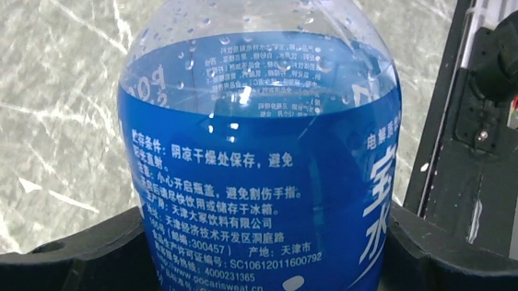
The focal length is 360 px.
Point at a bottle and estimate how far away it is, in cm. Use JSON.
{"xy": [261, 98], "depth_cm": 5.9}
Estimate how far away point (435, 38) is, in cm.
54.3
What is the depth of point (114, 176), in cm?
42.0
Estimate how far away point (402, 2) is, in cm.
55.8
